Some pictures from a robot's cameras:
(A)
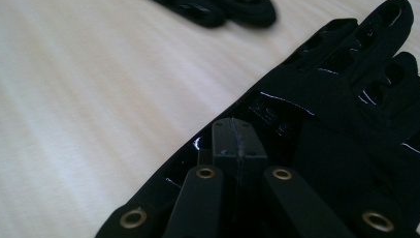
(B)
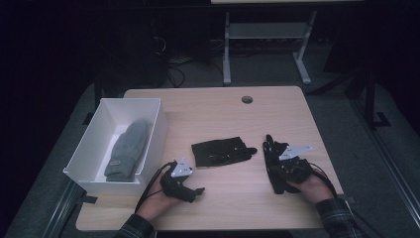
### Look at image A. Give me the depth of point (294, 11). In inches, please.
6.2 inches.

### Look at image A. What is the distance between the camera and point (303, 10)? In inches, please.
6.3 inches.

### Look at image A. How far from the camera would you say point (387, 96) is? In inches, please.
4.6 inches.

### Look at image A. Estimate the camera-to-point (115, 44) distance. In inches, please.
5.6 inches.

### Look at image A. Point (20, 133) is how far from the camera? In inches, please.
4.6 inches.

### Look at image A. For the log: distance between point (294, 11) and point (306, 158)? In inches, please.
4.4 inches.

